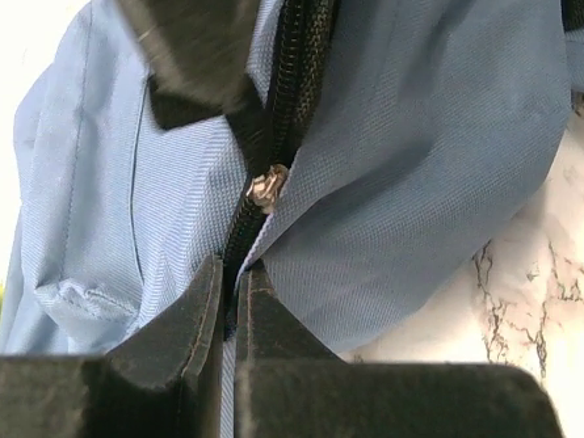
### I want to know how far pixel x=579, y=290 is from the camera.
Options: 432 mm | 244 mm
244 mm

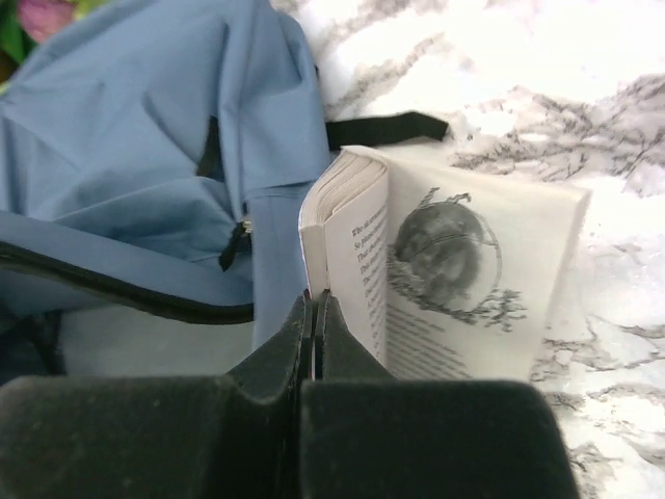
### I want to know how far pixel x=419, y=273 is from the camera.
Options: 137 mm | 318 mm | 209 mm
209 mm

